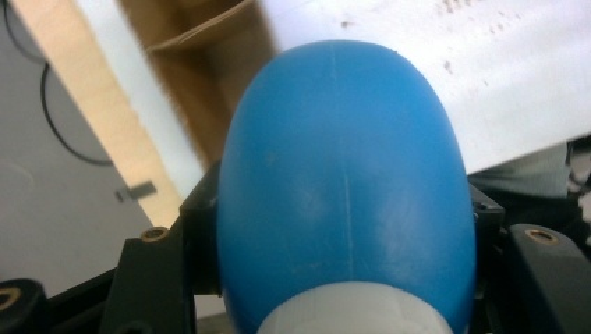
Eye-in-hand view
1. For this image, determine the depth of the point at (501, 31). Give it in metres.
around 0.378 m
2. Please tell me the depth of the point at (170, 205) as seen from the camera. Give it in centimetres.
around 48.2 cm
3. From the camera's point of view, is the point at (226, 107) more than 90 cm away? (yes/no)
no
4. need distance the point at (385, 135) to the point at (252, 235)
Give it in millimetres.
around 37 mm
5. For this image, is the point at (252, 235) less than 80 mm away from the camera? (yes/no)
yes
